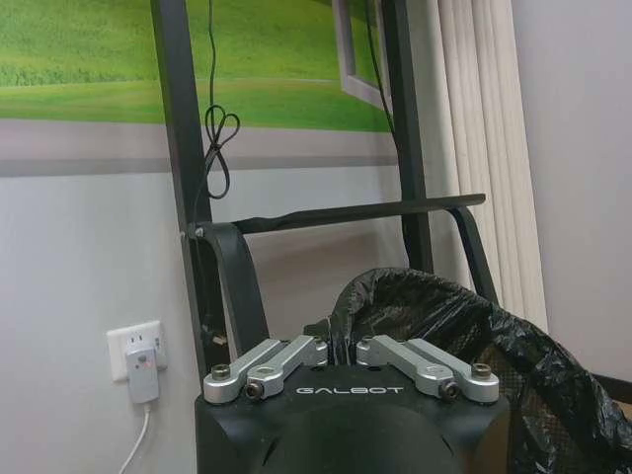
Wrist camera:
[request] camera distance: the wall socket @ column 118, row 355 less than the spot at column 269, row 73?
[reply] Yes
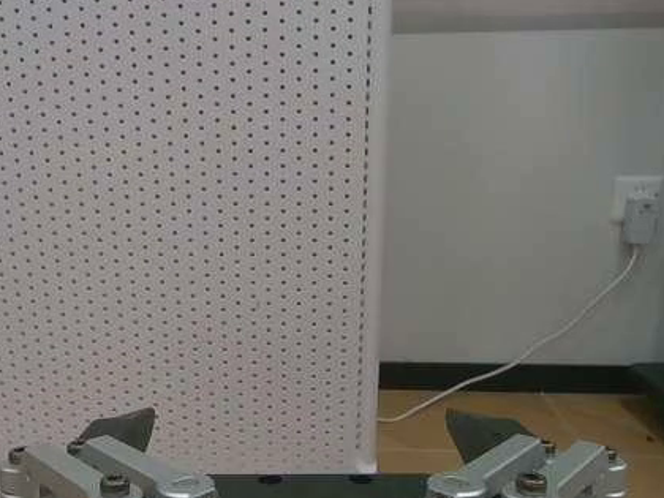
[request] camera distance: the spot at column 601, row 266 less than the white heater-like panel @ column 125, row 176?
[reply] No
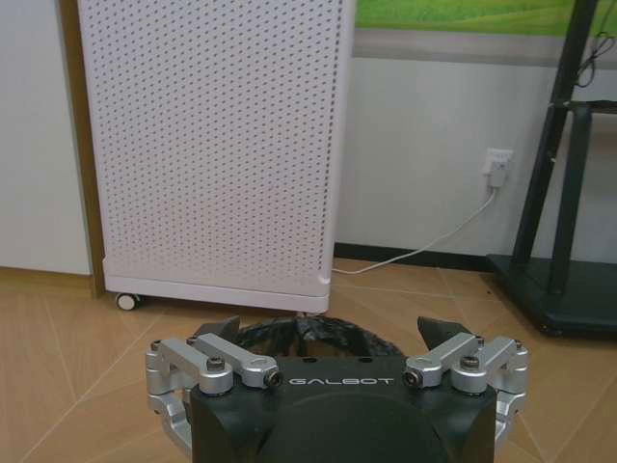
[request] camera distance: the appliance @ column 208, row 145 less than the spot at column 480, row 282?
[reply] Yes
